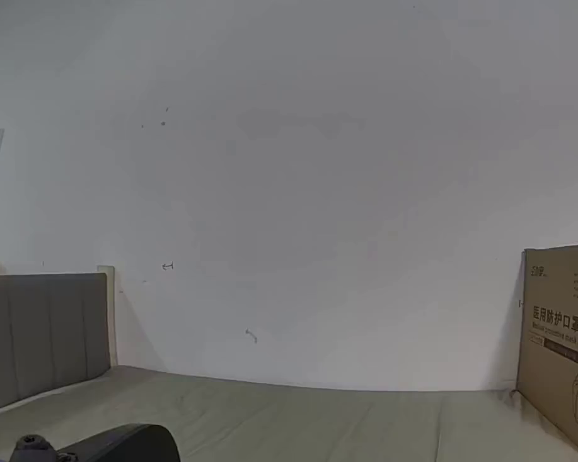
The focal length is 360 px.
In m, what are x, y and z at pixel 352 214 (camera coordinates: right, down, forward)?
(0.204, -0.053, 1.157)

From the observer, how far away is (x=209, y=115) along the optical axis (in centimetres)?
130.6

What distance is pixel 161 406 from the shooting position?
35.61 inches

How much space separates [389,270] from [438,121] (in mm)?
544

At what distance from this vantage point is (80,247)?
4.566 ft

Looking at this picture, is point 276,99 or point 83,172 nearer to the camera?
point 276,99

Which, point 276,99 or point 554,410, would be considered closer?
point 554,410

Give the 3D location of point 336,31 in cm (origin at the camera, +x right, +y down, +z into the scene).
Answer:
(14.1, -76.1, 122.9)

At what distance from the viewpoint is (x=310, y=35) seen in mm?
1250

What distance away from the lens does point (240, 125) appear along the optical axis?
1273 mm

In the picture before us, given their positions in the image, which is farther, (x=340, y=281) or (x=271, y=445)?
(x=340, y=281)

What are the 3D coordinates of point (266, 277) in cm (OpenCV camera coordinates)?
(-7.8, 15.5, 120.0)

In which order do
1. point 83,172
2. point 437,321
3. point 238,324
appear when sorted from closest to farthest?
point 437,321
point 238,324
point 83,172

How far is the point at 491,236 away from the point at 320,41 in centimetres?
94.6

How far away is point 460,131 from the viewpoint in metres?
1.097

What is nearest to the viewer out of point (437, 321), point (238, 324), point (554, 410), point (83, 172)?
point (554, 410)

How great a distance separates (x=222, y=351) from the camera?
3.970 ft

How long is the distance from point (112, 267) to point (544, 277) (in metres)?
1.527

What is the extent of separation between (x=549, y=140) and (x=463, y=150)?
34.1cm

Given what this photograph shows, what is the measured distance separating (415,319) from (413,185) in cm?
44.2

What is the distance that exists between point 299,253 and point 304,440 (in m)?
0.608

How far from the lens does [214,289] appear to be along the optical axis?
4.060 feet

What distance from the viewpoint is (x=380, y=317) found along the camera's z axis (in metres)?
1.105
